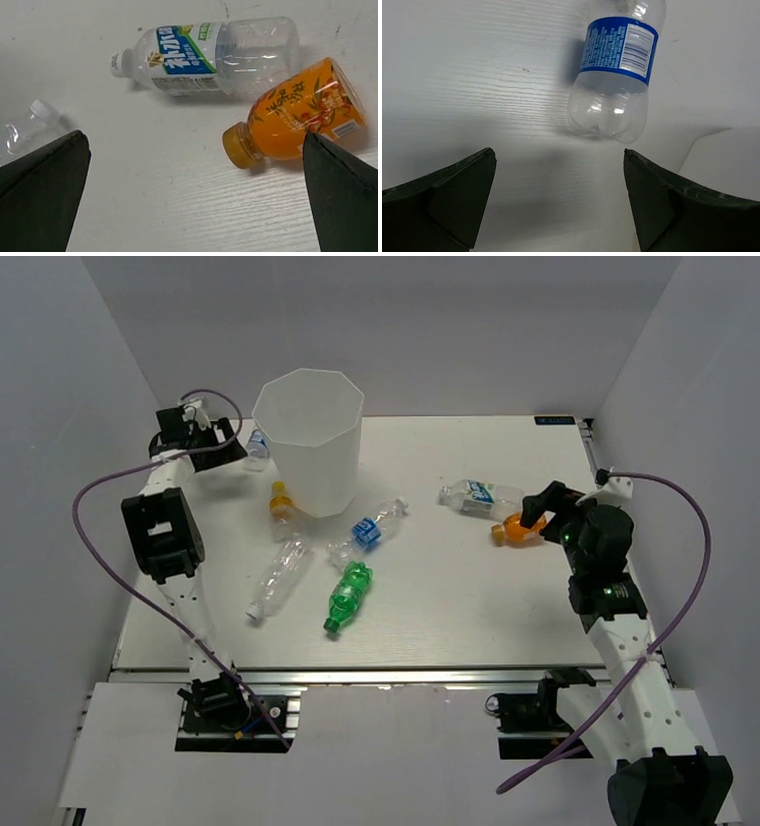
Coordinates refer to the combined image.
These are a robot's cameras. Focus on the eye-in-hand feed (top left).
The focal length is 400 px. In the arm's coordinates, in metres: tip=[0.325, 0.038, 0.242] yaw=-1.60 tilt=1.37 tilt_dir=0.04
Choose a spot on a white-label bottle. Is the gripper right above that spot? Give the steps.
White-label bottle: pixel (207, 60)
Where the gripper would land: (296, 230)
Gap right in the image: about -0.056 m
Gap up in the image: about 0.141 m
Image right, in the arm's axes = (cos(yaw), sin(yaw)) = (cos(-1.60), sin(-1.60)) = (-0.029, -1.000)
Image up, in the arm's axes = (-sin(yaw), cos(yaw)) = (1.000, -0.029)
Move = gap right * image right + gap up * image up = -0.056 * (-0.029, -1.000) + 0.141 * (1.000, -0.029) = (0.143, 0.052) m
Target = tip + move = (0.325, 0.038) + (0.143, 0.052) = (0.468, 0.090) m
Length of the move = sqrt(0.143^2 + 0.052^2) = 0.152 m
Lined up (within 0.02 m)? 0.152 >= 0.02, so no
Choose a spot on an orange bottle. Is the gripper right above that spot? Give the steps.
Orange bottle: pixel (306, 120)
Where the gripper would land: (296, 230)
Gap right in the image: about 0.025 m
Gap up in the image: about 0.074 m
Image right, in the arm's axes = (cos(yaw), sin(yaw)) = (cos(-1.60), sin(-1.60)) = (-0.029, -1.000)
Image up, in the arm's axes = (-sin(yaw), cos(yaw)) = (1.000, -0.029)
Move = gap right * image right + gap up * image up = 0.025 * (-0.029, -1.000) + 0.074 * (1.000, -0.029) = (0.073, -0.027) m
Target = tip + move = (0.325, 0.038) + (0.073, -0.027) = (0.398, 0.011) m
Length of the move = sqrt(0.073^2 + (-0.027)^2) = 0.078 m
Lined up (within 0.02 m)? 0.078 >= 0.02, so no
